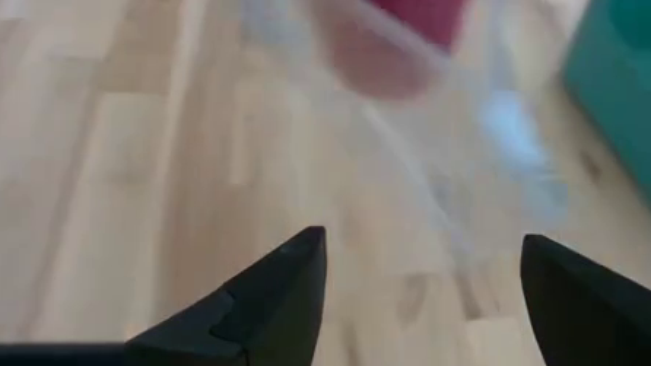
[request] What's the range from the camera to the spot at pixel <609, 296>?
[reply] 2.8 inches
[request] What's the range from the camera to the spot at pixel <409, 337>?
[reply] 10.2 inches
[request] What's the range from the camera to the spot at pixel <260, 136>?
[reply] 13.1 inches
